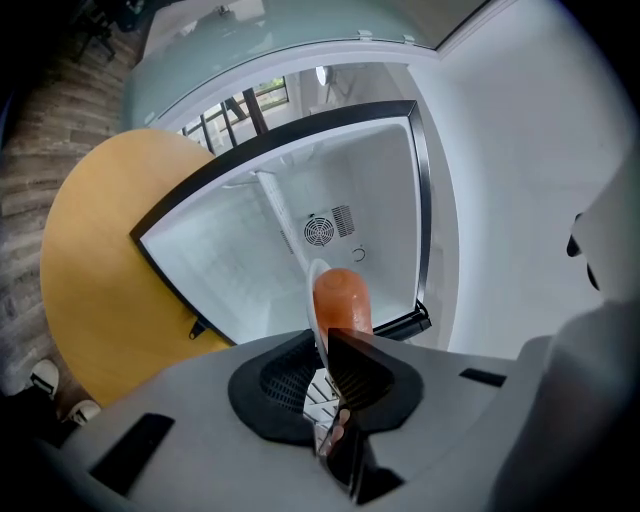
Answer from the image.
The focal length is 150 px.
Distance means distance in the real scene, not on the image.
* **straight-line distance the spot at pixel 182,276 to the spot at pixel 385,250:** 43.4 centimetres.
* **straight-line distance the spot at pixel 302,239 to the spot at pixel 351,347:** 35.0 centimetres.
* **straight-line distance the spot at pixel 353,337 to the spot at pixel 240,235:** 38.3 centimetres.
